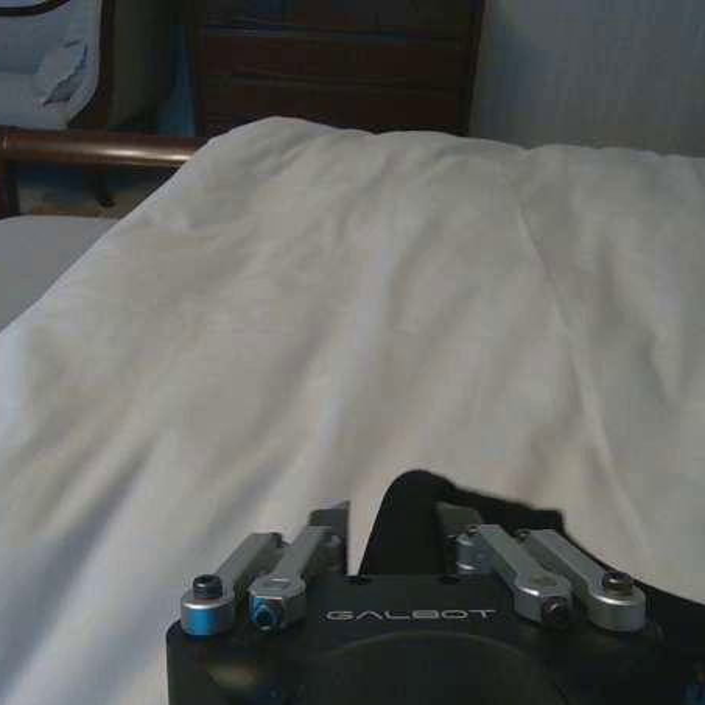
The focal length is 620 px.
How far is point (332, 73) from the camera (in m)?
2.440
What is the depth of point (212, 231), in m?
0.720
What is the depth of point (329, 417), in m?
0.430
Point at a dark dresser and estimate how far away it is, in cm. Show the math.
Pixel: (378, 66)
Edges: (190, 68), (473, 68)
Span in the image = 473 - 190 = 283 px
Physical span ≈ 113.1 cm
Depth = focal length × physical span / span in the image = 620 × 113.1 / 283 = 247.8 cm
